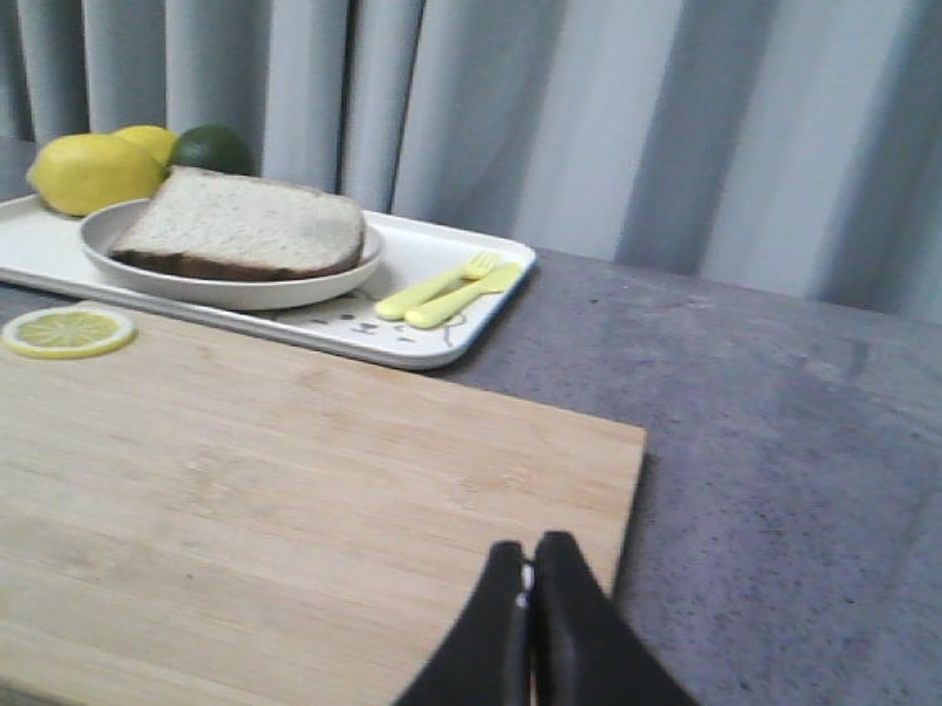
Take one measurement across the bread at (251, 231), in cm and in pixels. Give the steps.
Physical size: about 13.5 cm
Edges: (142, 215), (360, 248)
Apparent size = sqrt((360 - 142)^2 + (248 - 215)^2) = 220 px
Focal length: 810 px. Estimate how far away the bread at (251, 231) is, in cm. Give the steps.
Distance = focal length * physical size / apparent size = 810 * 13.5 / 220 = 49.7 cm
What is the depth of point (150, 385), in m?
0.389
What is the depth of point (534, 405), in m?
0.425
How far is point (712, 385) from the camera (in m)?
0.520
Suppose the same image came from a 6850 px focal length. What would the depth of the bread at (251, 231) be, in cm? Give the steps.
Distance = focal length * physical size / apparent size = 6850 * 13.5 / 220 = 420.3 cm
